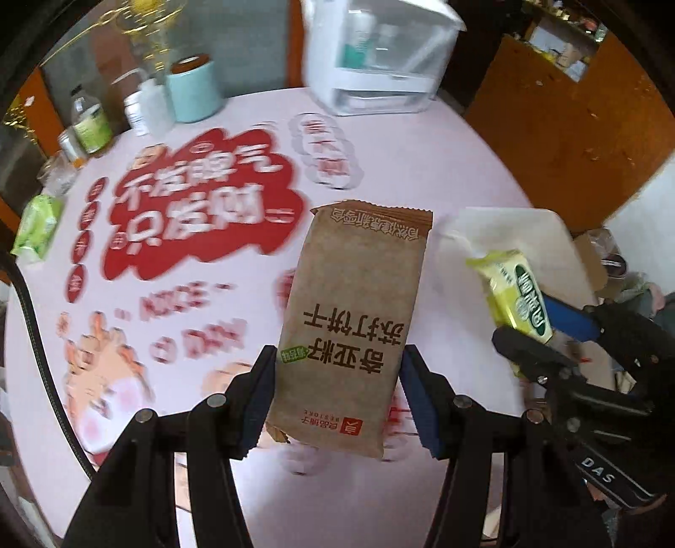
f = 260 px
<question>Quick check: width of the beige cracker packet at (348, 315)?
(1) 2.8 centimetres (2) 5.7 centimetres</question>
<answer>2</answer>
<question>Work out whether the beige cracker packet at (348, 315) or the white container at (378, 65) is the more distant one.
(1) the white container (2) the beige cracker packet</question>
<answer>1</answer>
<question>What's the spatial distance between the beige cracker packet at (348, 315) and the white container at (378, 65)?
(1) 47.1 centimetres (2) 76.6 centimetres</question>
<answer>1</answer>
